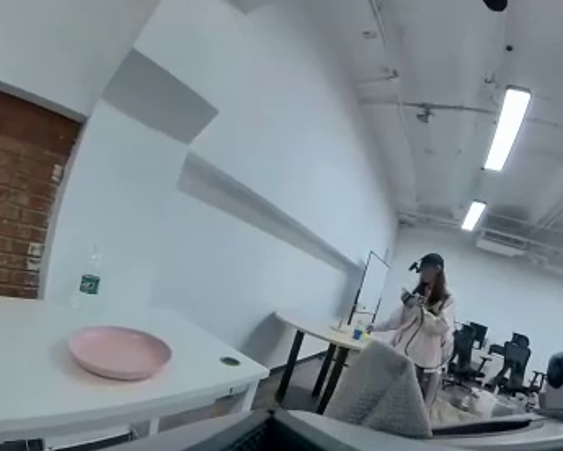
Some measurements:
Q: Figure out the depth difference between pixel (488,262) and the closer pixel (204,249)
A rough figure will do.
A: About 9 feet further away.
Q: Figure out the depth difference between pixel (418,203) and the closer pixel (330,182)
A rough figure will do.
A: About 7 feet further away.
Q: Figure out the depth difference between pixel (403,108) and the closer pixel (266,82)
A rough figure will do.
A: About 3 feet further away.
